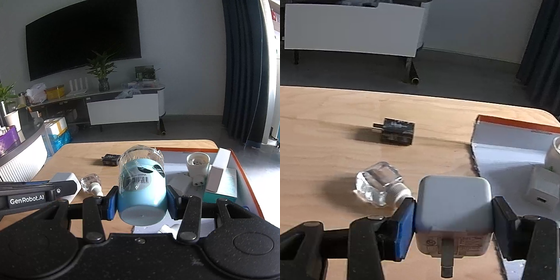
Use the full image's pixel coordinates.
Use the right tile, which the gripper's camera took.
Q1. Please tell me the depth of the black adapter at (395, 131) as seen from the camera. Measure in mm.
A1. 393 millimeters

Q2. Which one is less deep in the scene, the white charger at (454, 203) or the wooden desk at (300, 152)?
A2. The white charger

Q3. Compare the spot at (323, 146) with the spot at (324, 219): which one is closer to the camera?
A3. The spot at (324, 219)

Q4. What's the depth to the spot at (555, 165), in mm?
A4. 361 millimeters

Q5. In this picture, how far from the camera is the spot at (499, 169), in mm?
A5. 383 millimeters

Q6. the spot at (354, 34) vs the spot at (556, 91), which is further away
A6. The spot at (556, 91)

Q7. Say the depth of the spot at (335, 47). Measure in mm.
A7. 1163 millimeters

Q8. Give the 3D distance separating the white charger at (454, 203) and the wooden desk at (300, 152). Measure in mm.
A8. 274 millimeters

